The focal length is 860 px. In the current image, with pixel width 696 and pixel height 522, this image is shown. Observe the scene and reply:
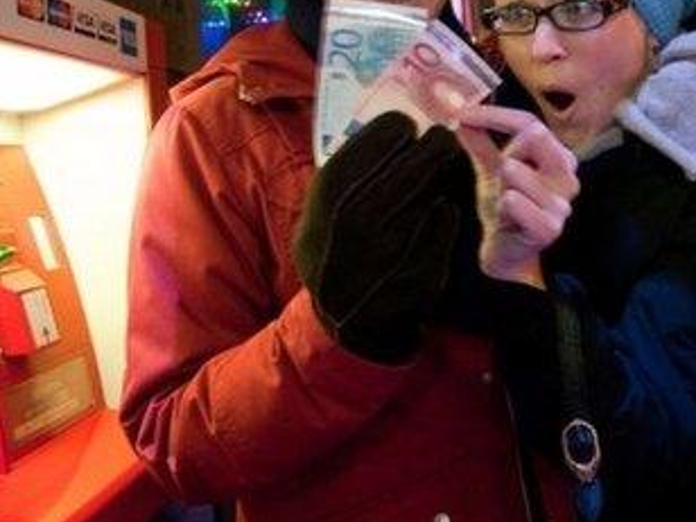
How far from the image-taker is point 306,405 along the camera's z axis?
1.13 m

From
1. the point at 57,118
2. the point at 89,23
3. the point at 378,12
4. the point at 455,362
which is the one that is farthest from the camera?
the point at 57,118

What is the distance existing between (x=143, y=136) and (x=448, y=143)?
3.82ft

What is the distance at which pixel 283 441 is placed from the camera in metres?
1.16

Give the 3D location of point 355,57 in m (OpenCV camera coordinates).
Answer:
(0.01, -0.25, 1.06)

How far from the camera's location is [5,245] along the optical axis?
77.3 inches

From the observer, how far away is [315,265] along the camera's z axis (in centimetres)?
106

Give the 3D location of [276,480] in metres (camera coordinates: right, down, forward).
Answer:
(-0.09, 0.30, 1.25)

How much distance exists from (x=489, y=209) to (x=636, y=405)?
0.33 m

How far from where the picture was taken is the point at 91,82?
2.00m

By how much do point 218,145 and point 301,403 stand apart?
0.48m

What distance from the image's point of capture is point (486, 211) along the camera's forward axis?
1.09 metres

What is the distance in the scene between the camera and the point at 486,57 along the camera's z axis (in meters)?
1.62

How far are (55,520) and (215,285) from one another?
0.51 m

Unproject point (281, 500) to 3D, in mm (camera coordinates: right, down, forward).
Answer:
(-89, 352, 1358)

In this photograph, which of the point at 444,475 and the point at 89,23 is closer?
the point at 444,475

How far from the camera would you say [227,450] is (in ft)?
3.94

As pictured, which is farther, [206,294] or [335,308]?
[206,294]

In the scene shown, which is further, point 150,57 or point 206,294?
point 150,57

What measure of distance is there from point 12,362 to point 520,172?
1274 millimetres

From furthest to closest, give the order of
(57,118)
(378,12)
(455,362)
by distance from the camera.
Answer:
(57,118), (455,362), (378,12)

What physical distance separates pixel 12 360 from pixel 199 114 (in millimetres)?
762

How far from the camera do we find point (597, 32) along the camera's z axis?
138 centimetres
